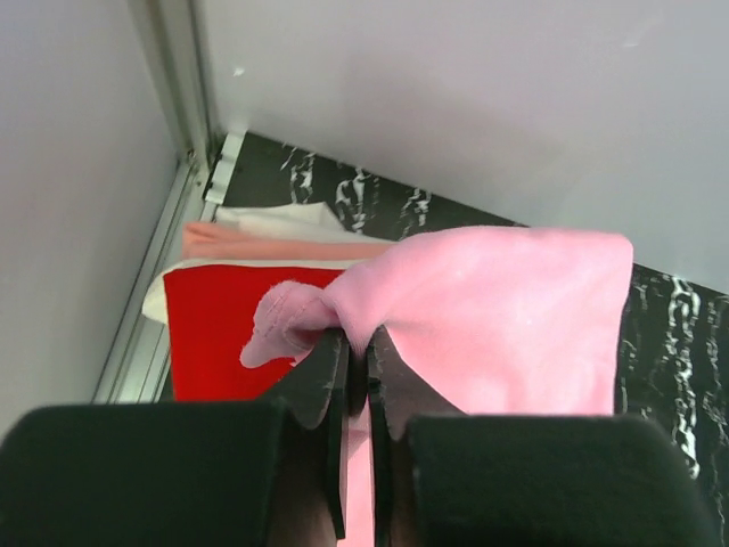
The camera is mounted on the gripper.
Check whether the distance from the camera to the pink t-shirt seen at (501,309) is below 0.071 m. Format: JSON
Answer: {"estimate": false}
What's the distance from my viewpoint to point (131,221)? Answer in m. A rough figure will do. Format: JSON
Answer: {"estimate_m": 0.33}
